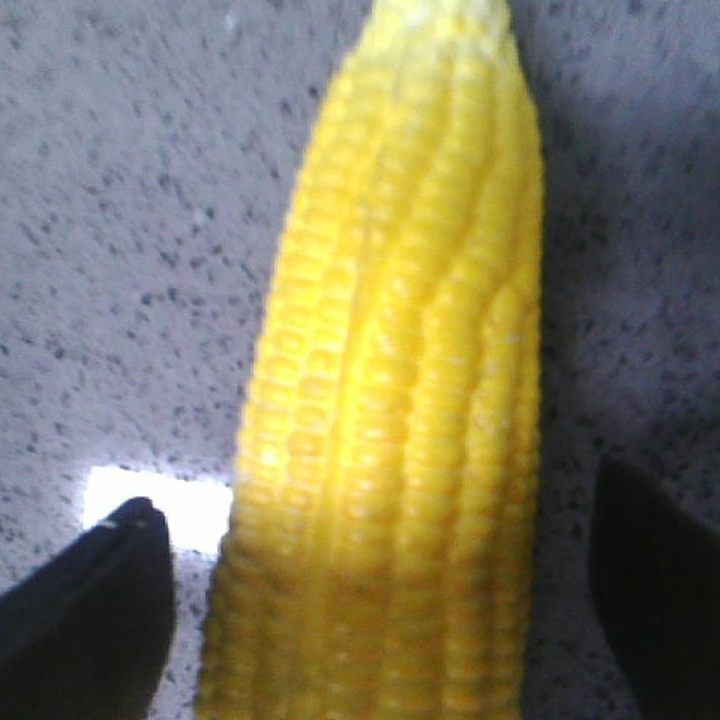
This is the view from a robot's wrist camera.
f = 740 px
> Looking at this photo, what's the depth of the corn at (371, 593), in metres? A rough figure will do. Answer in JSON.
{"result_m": 0.10}
